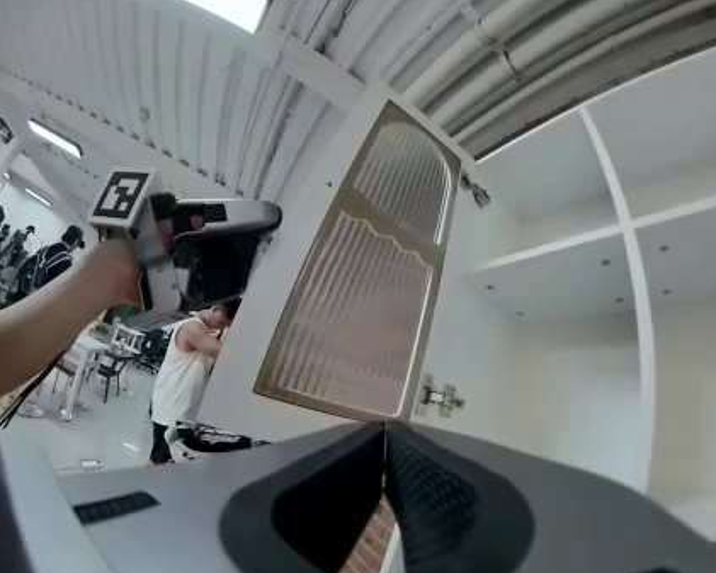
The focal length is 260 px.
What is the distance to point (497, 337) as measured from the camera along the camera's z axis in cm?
46.6

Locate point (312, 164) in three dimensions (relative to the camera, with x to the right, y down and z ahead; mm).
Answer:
(-402, -1044, 2085)

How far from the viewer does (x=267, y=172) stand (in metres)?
2.350

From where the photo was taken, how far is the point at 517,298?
1.413ft

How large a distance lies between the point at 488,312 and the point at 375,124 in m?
0.412

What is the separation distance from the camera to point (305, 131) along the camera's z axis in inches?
70.73

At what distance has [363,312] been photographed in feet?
1.085

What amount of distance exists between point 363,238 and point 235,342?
0.210 meters

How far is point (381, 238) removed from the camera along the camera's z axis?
0.371 meters

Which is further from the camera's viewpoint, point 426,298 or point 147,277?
point 426,298

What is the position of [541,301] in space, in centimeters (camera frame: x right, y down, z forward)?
(34.1, 2.7, 40.9)

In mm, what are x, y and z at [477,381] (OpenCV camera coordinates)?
(209, 169, 408)

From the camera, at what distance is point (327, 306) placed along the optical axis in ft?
1.012

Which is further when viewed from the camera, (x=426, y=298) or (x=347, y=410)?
(x=426, y=298)

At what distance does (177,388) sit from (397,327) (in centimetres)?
152.1

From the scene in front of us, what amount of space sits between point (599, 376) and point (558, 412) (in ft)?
0.332

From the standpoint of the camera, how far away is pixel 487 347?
440 mm

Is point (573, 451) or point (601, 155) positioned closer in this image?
point (601, 155)

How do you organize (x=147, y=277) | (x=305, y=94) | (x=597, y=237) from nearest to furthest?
1. (x=147, y=277)
2. (x=597, y=237)
3. (x=305, y=94)

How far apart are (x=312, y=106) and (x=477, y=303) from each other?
1.786 m

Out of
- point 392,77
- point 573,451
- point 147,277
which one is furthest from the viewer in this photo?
point 392,77

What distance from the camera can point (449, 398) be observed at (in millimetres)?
368

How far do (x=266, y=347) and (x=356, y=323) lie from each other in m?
0.113
